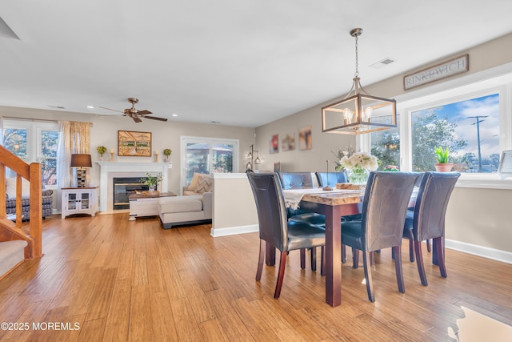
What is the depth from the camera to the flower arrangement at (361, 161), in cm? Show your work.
Edge pixels: (339, 160), (377, 161)
Actual size across the view: about 36.0 cm
Apparent size = sqrt((377 - 339)^2 + (161 - 160)^2) = 38 px
Focal length: about 240 px
Depth = focal length * actual size / apparent size = 240 * 36.0 / 38 = 227.4 cm
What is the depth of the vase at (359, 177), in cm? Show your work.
Edge pixels: (346, 171), (370, 171)
Actual size across the view: about 23.3 cm
Apparent size = 370 - 346 = 24 px
Depth = focal length * actual size / apparent size = 240 * 23.3 / 24 = 233.0 cm
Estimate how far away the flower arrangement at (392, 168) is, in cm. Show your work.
Edge pixels: (384, 168), (399, 168)
Actual size across the view: about 17.2 cm
Apparent size = 399 - 384 = 15 px
Depth = focal length * actual size / apparent size = 240 * 17.2 / 15 = 275.2 cm
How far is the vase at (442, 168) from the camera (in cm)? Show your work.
Edge pixels: (434, 166), (453, 166)
Actual size across the view: about 22.1 cm
Apparent size = 453 - 434 = 19 px
Depth = focal length * actual size / apparent size = 240 * 22.1 / 19 = 279.2 cm
